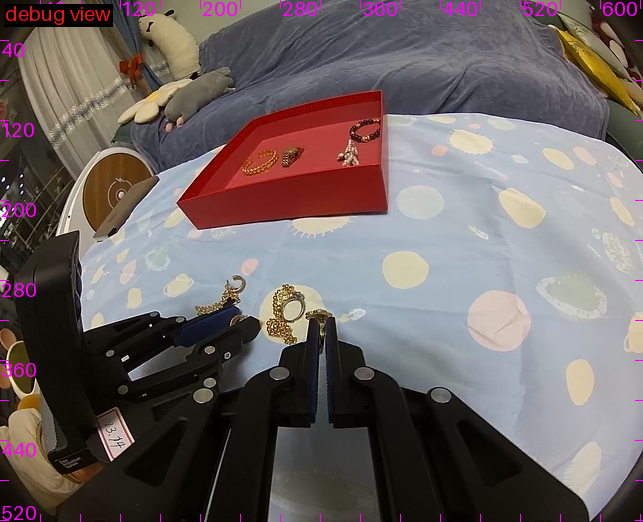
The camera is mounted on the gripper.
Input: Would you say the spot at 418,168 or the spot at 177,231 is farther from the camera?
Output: the spot at 177,231
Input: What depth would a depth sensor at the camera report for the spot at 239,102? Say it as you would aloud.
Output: eighty-two centimetres
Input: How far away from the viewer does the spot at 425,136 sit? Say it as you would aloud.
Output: twenty-eight centimetres
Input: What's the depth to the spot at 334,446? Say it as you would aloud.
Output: eleven centimetres
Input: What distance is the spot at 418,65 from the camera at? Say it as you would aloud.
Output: fifty-eight centimetres
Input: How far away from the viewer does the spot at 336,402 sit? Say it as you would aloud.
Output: seven centimetres
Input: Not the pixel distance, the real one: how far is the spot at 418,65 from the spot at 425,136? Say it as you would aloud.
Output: sixty centimetres
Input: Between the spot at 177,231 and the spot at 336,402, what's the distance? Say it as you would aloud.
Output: thirty-three centimetres
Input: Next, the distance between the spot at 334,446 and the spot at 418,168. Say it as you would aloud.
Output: twenty-six centimetres
